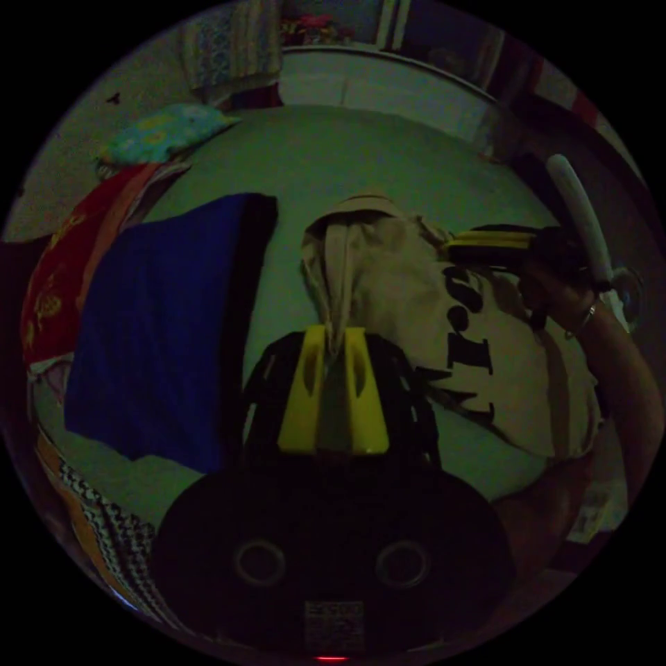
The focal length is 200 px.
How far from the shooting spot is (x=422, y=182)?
362 mm

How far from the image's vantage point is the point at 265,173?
1.081ft

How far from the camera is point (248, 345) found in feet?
0.73

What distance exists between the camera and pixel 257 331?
0.746 feet

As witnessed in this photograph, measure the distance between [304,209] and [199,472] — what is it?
41.1 centimetres

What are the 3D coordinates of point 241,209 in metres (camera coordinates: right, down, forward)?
(-0.134, -0.181, 0.218)

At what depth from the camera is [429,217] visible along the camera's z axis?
31.6 cm

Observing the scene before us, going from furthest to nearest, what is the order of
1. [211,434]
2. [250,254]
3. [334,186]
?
[334,186]
[250,254]
[211,434]

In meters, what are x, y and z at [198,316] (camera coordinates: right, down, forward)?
(-0.153, -0.026, 0.183)

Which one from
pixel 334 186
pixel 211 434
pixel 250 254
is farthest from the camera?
pixel 334 186

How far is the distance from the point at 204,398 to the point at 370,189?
0.45m

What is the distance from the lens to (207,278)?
0.19 metres

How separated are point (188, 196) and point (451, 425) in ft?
2.26

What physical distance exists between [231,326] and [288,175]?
1.192 feet

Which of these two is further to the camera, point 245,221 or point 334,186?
point 334,186

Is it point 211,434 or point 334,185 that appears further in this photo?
point 334,185

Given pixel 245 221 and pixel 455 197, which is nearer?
pixel 245 221

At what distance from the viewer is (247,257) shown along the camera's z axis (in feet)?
0.74

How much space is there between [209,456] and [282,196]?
1.370 feet

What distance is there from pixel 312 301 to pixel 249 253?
0.11 m

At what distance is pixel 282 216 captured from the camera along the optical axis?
0.28 metres

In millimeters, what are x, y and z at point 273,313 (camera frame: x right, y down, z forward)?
(-79, -33, 235)

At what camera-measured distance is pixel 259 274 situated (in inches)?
9.63
